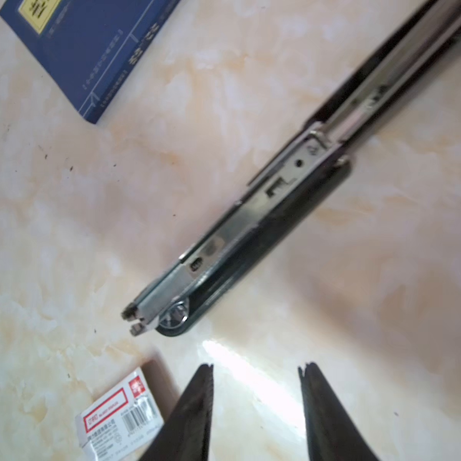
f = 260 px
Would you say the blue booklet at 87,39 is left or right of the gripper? left
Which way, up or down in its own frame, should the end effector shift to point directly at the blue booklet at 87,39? up
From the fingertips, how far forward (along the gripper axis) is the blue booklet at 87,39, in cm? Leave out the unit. 17.7
